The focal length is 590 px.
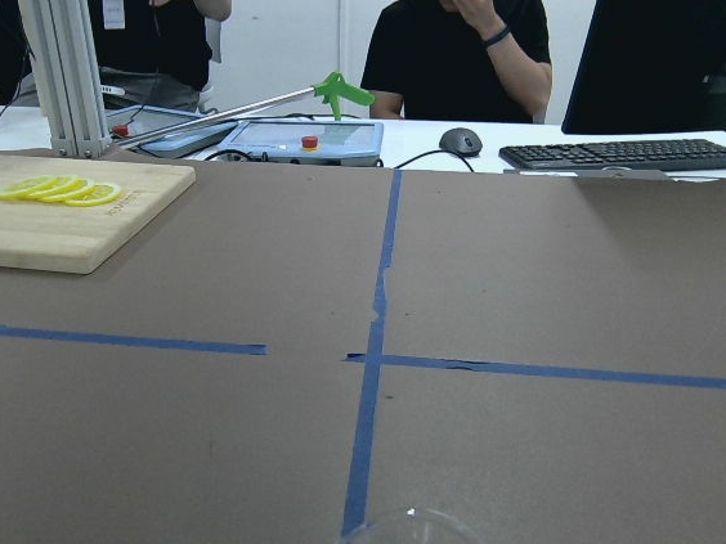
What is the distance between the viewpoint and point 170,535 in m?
0.267

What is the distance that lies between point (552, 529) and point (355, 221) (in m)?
0.369

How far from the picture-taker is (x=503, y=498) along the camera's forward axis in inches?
11.56

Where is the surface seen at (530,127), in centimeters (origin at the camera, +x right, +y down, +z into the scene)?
(38.3, -32.9, 136.6)

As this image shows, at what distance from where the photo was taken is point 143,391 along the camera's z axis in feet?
1.162

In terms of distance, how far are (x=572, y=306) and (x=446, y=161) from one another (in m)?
0.706

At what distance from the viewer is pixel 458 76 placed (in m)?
1.591

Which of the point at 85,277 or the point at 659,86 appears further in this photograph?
the point at 659,86

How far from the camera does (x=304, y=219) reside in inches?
23.44

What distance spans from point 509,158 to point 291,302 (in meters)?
0.786

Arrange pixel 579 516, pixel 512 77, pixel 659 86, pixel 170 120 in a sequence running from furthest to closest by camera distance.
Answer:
pixel 512 77
pixel 170 120
pixel 659 86
pixel 579 516

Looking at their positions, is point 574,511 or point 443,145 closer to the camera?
point 574,511

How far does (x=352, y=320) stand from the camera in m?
0.431

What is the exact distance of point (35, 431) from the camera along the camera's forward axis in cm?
32.2

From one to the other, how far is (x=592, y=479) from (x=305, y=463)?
14.6 centimetres

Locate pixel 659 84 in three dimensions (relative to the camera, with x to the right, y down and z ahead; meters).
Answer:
(0.373, -0.237, 0.757)

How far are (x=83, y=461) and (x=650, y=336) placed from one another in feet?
1.219

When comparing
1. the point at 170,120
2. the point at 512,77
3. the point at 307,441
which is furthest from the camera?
the point at 512,77

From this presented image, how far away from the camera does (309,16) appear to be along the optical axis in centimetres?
245.5

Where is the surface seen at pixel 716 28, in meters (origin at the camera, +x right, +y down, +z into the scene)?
(0.432, -0.298, 0.735)

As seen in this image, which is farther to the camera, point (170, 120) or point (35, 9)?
point (170, 120)

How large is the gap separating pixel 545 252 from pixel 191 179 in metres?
0.388

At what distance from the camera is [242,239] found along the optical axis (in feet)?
1.799
